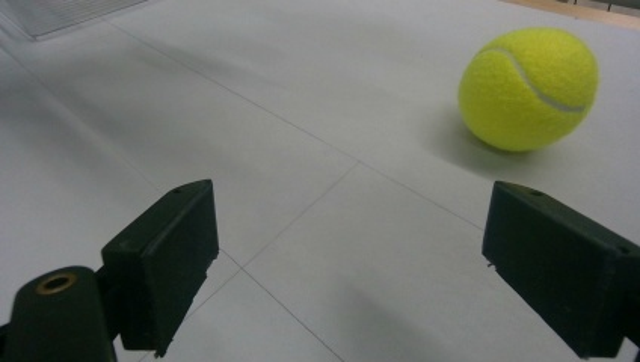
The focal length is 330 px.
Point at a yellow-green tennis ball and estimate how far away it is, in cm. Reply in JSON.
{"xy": [527, 89], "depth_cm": 16.1}
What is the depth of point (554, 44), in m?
0.16
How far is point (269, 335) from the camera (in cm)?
13.6
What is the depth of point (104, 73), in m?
0.28
